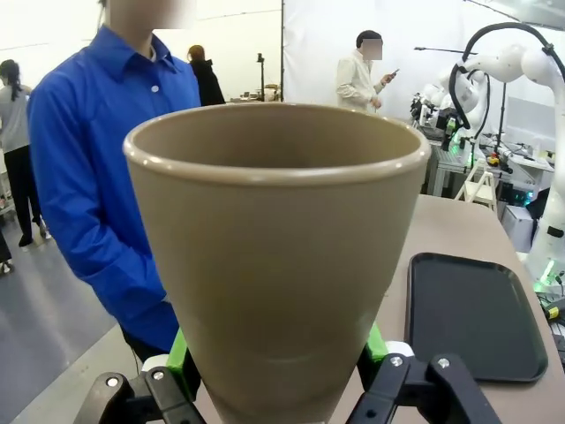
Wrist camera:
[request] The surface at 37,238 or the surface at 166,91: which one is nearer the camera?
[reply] the surface at 166,91
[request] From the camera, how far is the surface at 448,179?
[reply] 2.367 m
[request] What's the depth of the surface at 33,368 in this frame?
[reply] 1.235 m
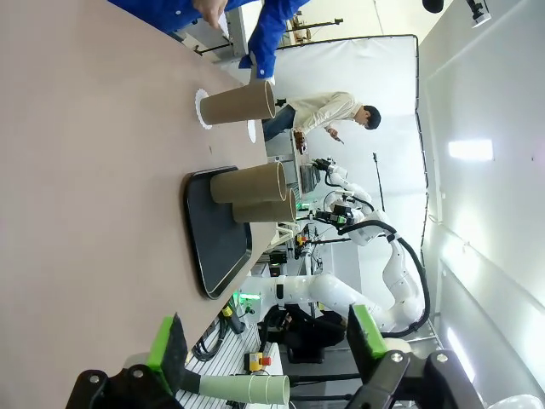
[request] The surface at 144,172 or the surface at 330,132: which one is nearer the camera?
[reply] the surface at 144,172
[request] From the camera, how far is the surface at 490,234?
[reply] 2.429 m
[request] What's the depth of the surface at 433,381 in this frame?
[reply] 0.079 m
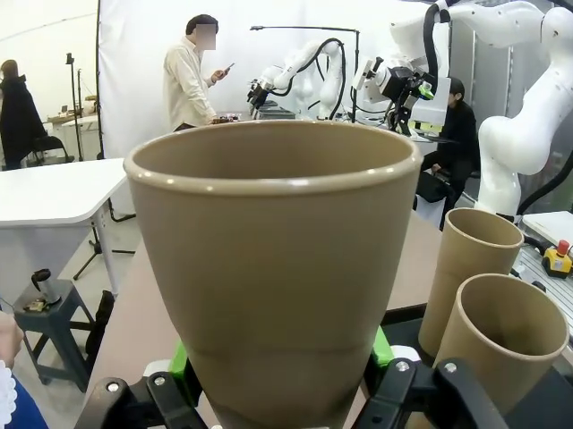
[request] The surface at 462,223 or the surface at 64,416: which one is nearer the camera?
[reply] the surface at 462,223
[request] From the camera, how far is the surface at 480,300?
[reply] 0.205 m
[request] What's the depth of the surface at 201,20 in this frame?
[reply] 1.882 m
